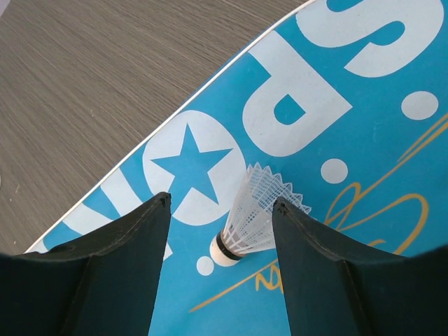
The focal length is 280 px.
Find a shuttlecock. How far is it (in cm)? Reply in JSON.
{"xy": [255, 211], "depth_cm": 19.9}
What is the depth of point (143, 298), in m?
0.10
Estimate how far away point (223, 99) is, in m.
0.24
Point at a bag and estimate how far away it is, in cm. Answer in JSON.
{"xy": [336, 105], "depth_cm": 20.9}
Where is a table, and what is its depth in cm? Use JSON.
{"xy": [85, 84], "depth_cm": 33.5}
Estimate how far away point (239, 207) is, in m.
0.20
